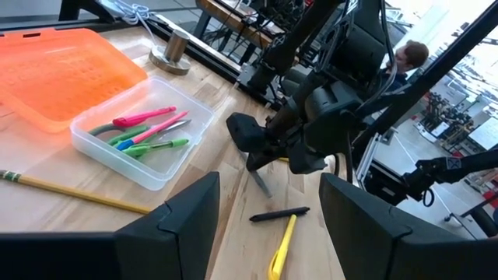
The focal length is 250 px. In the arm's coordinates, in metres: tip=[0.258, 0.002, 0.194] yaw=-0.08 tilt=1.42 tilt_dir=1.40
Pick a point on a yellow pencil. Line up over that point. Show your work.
Yellow pencil: pixel (107, 202)
Going straight down, the gripper lands: below the image
Gap right in the image ≈ -0.084 m
Gap up in the image ≈ 0.118 m
Image right, in the arm's axes = (cos(yaw), sin(yaw)) = (cos(-0.08), sin(-0.08)) = (0.997, -0.080)
Image up, in the arm's axes = (-sin(yaw), cos(yaw)) = (0.080, 0.997)
Move = gap right × image right + gap up × image up = -0.084 × (0.997, -0.080) + 0.118 × (0.080, 0.997) = (-0.074, 0.124) m
Target = tip + move = (0.258, 0.002) + (-0.074, 0.124) = (0.184, 0.126) m
Length of the move = √((-0.074)² + 0.124²) = 0.144 m
Lined up before moving (within 0.02 m)? 0.144 ≥ 0.02, so no
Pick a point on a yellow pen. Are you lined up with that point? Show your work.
Yellow pen: pixel (275, 268)
Going straight down, the gripper lands: below the image
Gap right in the image ≈ 0.133 m
Gap up in the image ≈ 0.111 m
Image right, in the arm's axes = (cos(yaw), sin(yaw)) = (cos(-0.08), sin(-0.08)) = (0.997, -0.080)
Image up, in the arm's axes = (-sin(yaw), cos(yaw)) = (0.080, 0.997)
Move = gap right × image right + gap up × image up = 0.133 × (0.997, -0.080) + 0.111 × (0.080, 0.997) = (0.141, 0.100) m
Target = tip + move = (0.258, 0.002) + (0.141, 0.100) = (0.399, 0.102) m
Length of the move = √(0.141² + 0.100²) = 0.173 m
Lined up (within 0.02 m)? 0.173 ≥ 0.02, so no
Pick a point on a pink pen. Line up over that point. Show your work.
Pink pen: pixel (125, 121)
Going straight down, the gripper lands: below the image
Gap right in the image ≈ -0.122 m
Gap up in the image ≈ 0.235 m
Image right, in the arm's axes = (cos(yaw), sin(yaw)) = (cos(-0.08), sin(-0.08)) = (0.997, -0.080)
Image up, in the arm's axes = (-sin(yaw), cos(yaw)) = (0.080, 0.997)
Move = gap right × image right + gap up × image up = -0.122 × (0.997, -0.080) + 0.235 × (0.080, 0.997) = (-0.103, 0.244) m
Target = tip + move = (0.258, 0.002) + (-0.103, 0.244) = (0.155, 0.246) m
Length of the move = √((-0.103)² + 0.244²) = 0.265 m
Lined up before moving (within 0.02 m)? 0.265 ≥ 0.02, so no
